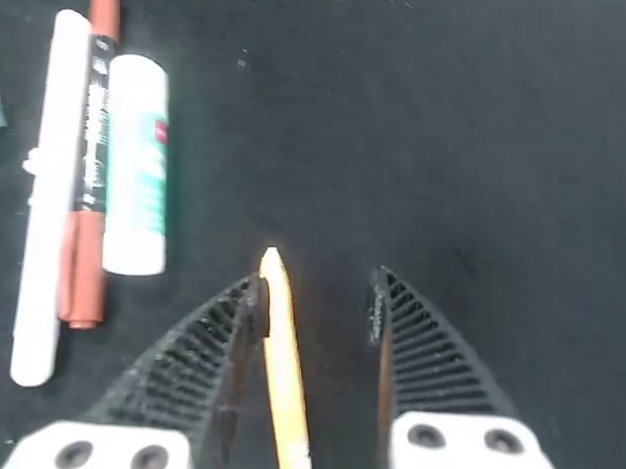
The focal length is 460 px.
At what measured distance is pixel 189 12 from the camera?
209 millimetres

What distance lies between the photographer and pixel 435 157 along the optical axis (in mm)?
221

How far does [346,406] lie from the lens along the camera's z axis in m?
0.177

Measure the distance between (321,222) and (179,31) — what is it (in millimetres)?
107

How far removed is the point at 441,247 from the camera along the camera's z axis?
0.207m

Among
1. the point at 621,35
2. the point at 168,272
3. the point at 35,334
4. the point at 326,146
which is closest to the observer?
the point at 35,334

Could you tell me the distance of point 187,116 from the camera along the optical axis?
0.194 metres

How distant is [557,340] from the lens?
21.0 centimetres

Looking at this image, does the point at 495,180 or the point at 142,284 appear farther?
the point at 495,180

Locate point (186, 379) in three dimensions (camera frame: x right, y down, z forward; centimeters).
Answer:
(-2.5, 2.9, 9.2)

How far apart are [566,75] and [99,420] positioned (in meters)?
0.284

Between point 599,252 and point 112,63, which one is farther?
point 599,252

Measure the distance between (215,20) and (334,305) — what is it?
5.55 inches

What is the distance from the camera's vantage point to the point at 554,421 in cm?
19.8

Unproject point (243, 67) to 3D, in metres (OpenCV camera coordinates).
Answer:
(-0.032, -0.076, 0.208)

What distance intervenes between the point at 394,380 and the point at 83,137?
0.468 ft

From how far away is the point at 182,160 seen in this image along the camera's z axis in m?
0.188

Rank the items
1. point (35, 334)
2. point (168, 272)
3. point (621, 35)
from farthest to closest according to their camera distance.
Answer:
1. point (621, 35)
2. point (168, 272)
3. point (35, 334)

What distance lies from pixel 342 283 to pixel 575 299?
0.115 meters

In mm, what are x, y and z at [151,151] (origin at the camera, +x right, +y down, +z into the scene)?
(-59, -30, 168)

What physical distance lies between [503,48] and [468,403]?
22.7 cm

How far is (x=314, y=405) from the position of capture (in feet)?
0.570

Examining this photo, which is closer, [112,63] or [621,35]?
[112,63]
